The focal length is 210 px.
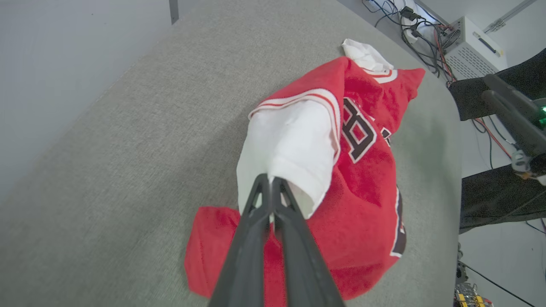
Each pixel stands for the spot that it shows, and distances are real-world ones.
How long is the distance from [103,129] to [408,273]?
1.309ft

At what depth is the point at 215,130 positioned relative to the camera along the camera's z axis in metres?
0.232

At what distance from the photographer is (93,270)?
15.6cm

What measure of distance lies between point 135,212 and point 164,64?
0.543 ft

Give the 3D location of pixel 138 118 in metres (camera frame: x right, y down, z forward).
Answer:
(-0.133, -0.030, 0.211)

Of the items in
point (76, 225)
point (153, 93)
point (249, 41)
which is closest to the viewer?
point (76, 225)

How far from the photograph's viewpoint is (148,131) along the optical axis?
20.9cm

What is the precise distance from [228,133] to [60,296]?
0.188m

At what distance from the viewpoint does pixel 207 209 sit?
0.189 metres

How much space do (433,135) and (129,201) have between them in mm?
502

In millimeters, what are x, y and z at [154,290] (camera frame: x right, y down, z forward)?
(-92, 113, 163)

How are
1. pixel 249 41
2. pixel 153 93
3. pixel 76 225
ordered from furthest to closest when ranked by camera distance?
pixel 249 41 > pixel 153 93 > pixel 76 225

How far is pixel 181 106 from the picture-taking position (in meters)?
0.231

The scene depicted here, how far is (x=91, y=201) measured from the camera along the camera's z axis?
0.172 metres

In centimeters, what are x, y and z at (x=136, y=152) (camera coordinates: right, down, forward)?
(-12.7, 0.4, 19.8)

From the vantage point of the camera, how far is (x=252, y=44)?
0.306 m

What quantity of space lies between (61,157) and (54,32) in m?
0.170

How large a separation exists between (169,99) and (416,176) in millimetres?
390

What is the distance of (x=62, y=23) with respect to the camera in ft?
0.770

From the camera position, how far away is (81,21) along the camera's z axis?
254mm

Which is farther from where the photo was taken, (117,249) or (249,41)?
(249,41)

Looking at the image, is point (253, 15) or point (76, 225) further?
point (253, 15)

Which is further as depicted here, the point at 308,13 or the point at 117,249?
the point at 308,13
